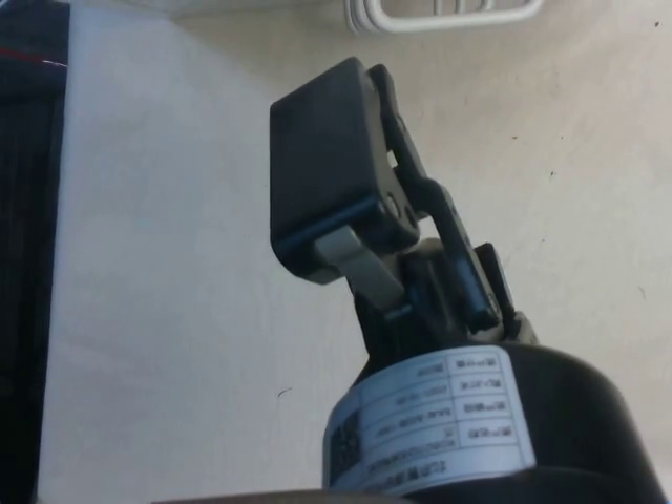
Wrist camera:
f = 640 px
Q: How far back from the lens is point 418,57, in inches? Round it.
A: About 21 inches
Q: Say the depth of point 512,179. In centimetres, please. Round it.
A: About 56 centimetres
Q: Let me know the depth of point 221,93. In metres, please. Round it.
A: About 0.53 metres
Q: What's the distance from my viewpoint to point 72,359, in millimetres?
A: About 611 millimetres
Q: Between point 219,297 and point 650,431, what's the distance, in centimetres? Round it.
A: About 44 centimetres
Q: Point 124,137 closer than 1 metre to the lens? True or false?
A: True
